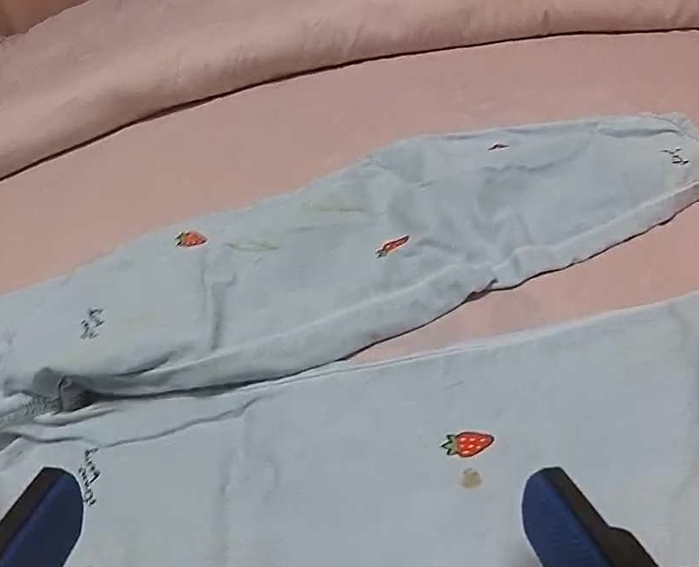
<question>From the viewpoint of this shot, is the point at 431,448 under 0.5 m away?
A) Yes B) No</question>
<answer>A)</answer>
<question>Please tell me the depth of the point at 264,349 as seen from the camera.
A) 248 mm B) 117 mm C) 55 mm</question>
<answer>A)</answer>
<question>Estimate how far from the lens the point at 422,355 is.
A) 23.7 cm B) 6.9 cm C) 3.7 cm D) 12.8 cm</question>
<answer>A)</answer>
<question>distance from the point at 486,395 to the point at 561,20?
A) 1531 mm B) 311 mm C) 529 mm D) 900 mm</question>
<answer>C)</answer>
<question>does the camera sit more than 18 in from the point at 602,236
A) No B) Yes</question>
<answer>A)</answer>
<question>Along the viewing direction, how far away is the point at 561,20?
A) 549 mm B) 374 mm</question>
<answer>A)</answer>
